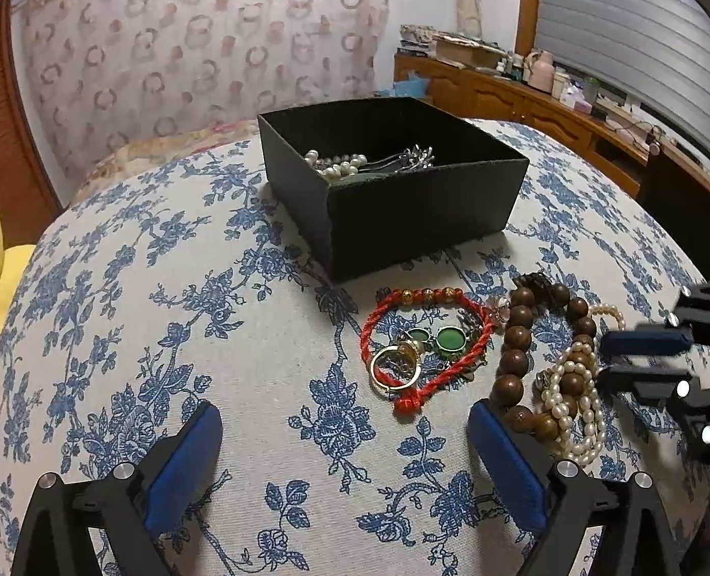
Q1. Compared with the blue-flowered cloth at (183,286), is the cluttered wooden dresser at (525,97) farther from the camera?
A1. Yes.

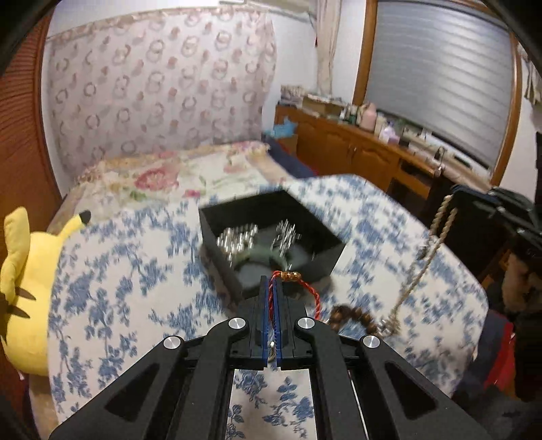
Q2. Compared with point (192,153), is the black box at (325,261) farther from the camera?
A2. No.

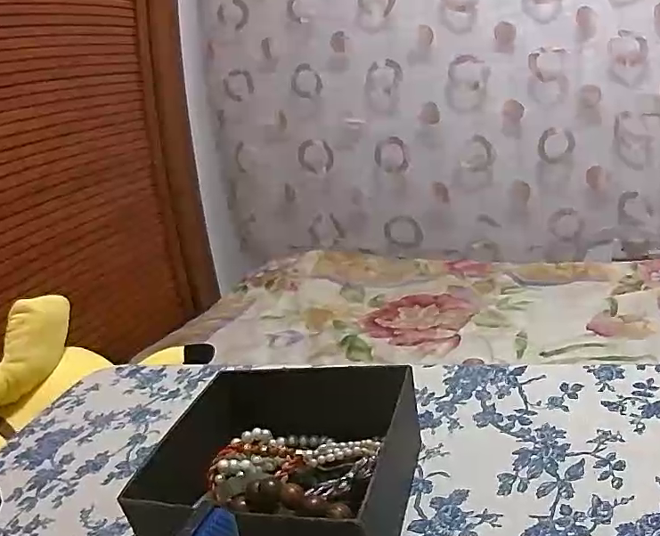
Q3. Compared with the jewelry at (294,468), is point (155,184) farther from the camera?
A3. Yes.

